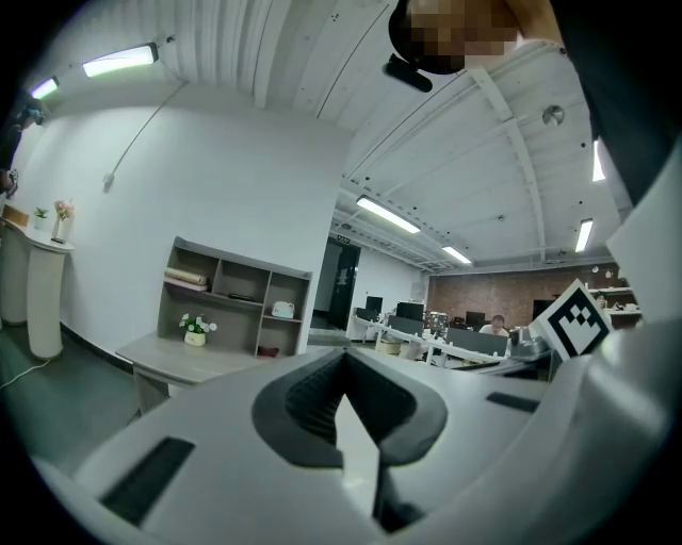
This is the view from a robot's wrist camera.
> Please tell me the depth of the spot at pixel (227, 151) as seen from the camera. [m] Number only.
0.87
> What distance separates the spot at pixel (387, 319) from the camera? [m] Number only.
3.06
> Between the spot at pixel (448, 176) and the spot at pixel (464, 278), which is further from where the shot was taken?
spot at pixel (464, 278)
> Estimate depth: the spot at pixel (387, 160). [m] Number only.
1.74
